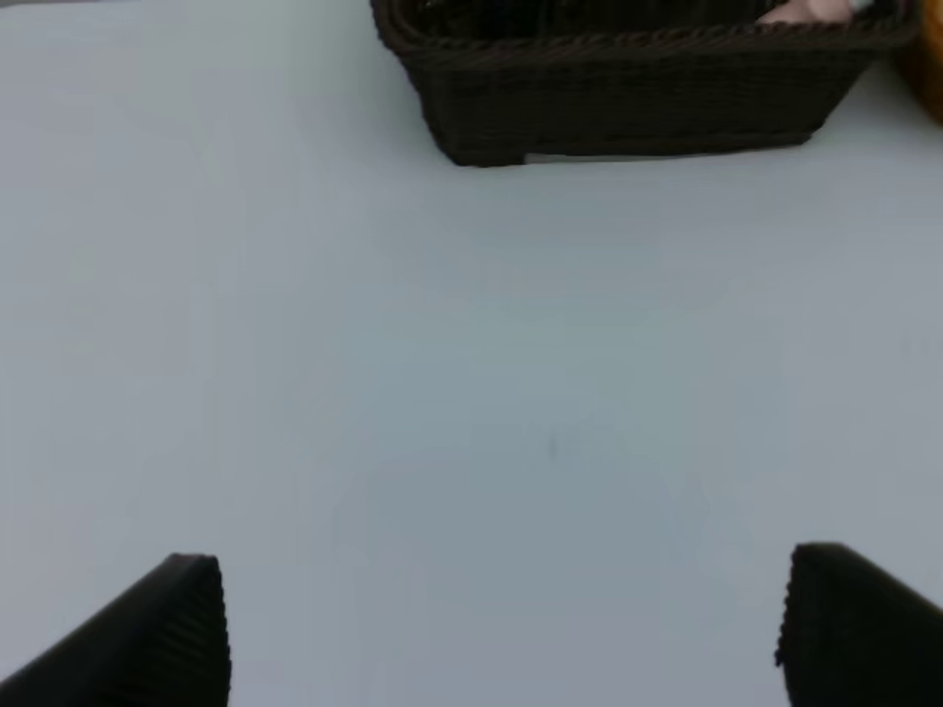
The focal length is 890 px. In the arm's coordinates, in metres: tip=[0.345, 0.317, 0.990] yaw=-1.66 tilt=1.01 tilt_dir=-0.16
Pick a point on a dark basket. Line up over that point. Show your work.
Dark basket: at (634, 97)
Spot straight below the gripper: below the picture
Gap right in the picture ≈ 0.103 m
Gap up in the picture ≈ 0.348 m
Picture right, in the arm's axes = (cos(yaw), sin(yaw)) = (cos(-1.66), sin(-1.66)) = (-0.089, -0.996)
Picture up, in the arm's axes = (-sin(yaw), cos(yaw)) = (0.996, -0.089)
Move = gap right · picture right + gap up · picture up = 0.103 · (-0.089, -0.996) + 0.348 · (0.996, -0.089) = (0.337, -0.134) m
Target = tip + move = (0.345, 0.317) + (0.337, -0.134) = (0.682, 0.183) m
Length of the move = √(0.337² + (-0.134)²) = 0.363 m
Lined up to begin with (within 0.02 m)? 0.363 ≥ 0.02, so no
